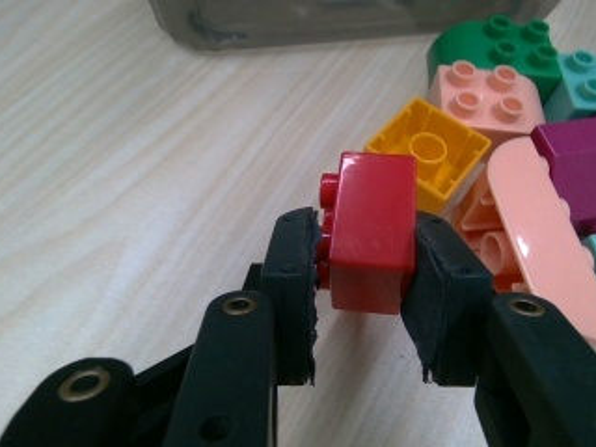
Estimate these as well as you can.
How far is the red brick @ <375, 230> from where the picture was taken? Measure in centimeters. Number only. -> 9.1
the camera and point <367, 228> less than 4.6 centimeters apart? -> No.
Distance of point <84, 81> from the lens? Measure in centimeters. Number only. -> 17.9
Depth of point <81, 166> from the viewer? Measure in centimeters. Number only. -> 15.7
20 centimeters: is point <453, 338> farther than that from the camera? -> No.
